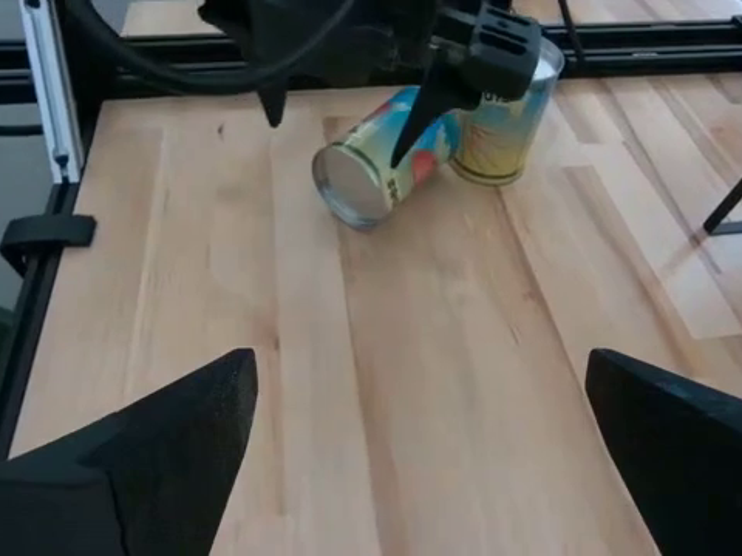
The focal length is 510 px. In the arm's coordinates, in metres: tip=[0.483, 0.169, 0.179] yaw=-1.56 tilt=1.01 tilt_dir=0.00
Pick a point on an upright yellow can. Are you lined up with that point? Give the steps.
Upright yellow can: pixel (501, 115)
Where the gripper would land if it went straight down: (393, 539)
Offset right in the picture ~ 0.076 m
Offset up in the picture ~ 0.267 m
Picture right, in the arm's axes = (cos(yaw), sin(yaw)) = (cos(-1.56), sin(-1.56)) = (0.011, -1.000)
Picture up, in the arm's axes = (-sin(yaw), cos(yaw)) = (1.000, 0.011)
Move = offset right * picture right + offset up * picture up = 0.076 * (0.011, -1.000) + 0.267 * (1.000, 0.011) = (0.268, -0.073) m
Target = tip + move = (0.483, 0.169) + (0.268, -0.073) = (0.751, 0.096) m
Distance to move = sqrt(0.268**2 + (-0.073)**2) = 0.278 m
Lined up (within 0.02 m)? 0.278 >= 0.02, so no
